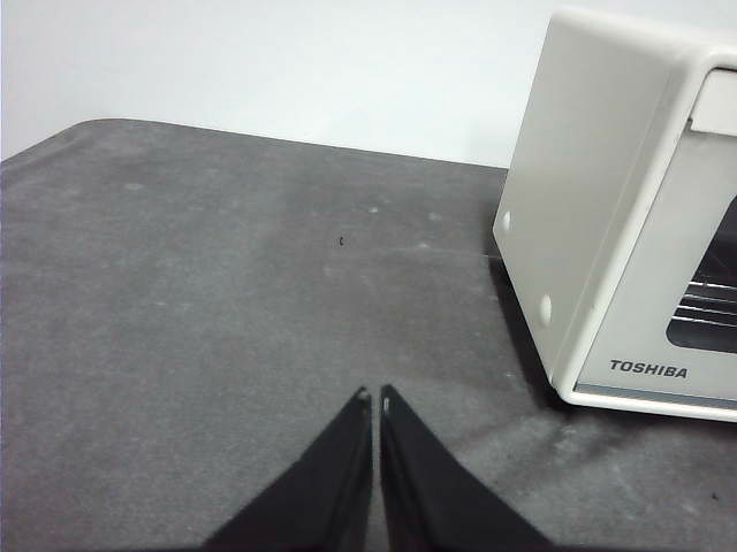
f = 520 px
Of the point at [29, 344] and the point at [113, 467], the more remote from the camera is the point at [29, 344].
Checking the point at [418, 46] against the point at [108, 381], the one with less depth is the point at [108, 381].
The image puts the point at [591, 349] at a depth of 11 in.
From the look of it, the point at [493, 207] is 23 in from the camera.
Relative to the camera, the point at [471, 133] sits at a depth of 27 in.
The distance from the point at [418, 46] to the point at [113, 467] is 22 in.
